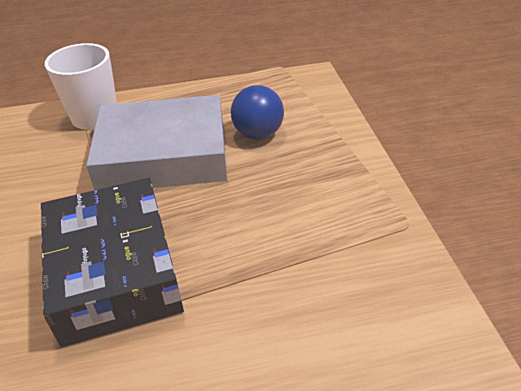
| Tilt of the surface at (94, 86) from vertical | 5° |
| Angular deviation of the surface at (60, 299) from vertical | 90° |
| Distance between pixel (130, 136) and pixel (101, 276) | 21 centimeters |
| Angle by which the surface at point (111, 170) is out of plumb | 0° |
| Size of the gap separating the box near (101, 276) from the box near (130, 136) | 4 centimeters |
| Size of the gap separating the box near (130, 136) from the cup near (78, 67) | 1 centimeter |
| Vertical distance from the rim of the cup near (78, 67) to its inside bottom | 8 centimeters |
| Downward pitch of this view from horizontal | 43° |
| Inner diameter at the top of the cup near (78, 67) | 7 centimeters |
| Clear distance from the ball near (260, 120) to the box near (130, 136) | 1 centimeter |
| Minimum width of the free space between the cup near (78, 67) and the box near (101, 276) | 18 centimeters |
